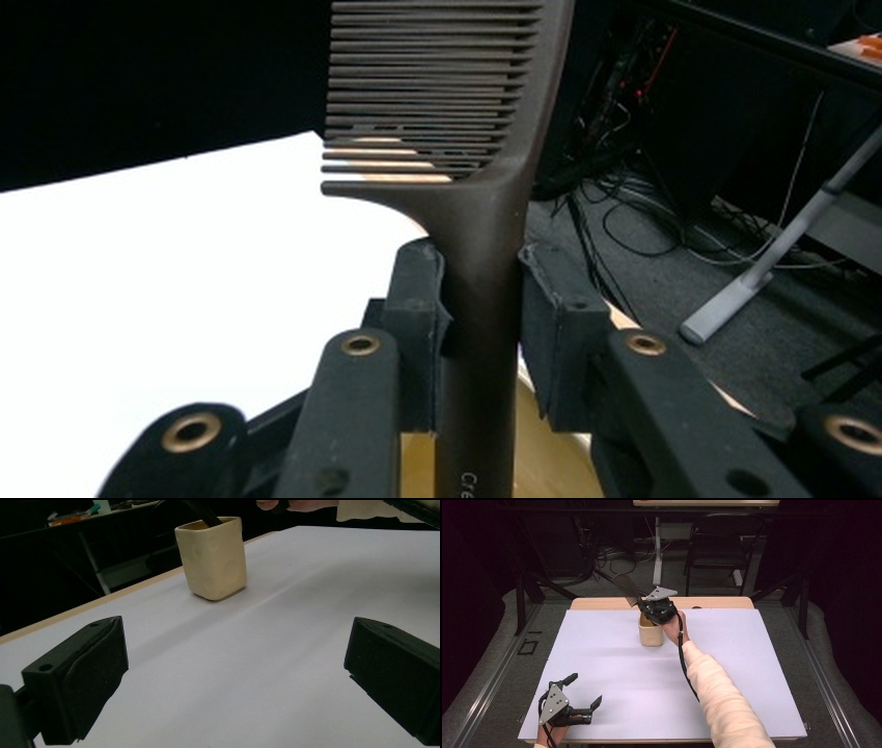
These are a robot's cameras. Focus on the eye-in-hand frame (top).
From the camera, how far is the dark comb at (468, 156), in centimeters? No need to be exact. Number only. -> 9
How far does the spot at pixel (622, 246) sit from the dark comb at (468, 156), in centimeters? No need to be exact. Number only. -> 150
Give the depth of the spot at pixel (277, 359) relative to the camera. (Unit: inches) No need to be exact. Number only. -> 10
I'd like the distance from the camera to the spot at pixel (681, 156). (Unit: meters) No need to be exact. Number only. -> 1.48
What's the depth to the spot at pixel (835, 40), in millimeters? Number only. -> 1075
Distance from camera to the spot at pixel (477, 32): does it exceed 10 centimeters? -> nope
